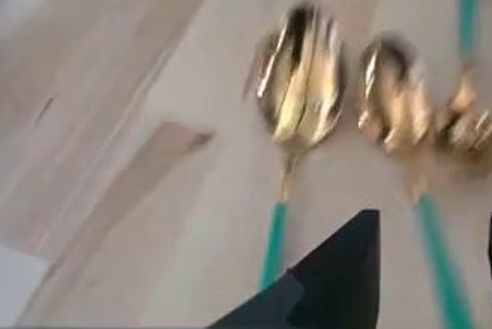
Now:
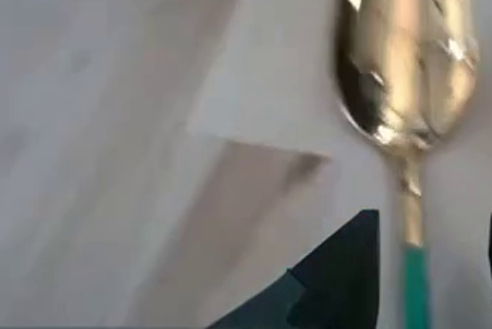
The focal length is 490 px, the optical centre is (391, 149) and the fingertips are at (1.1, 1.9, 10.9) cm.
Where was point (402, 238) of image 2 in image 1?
[277, 208]
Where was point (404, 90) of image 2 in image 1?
[297, 107]
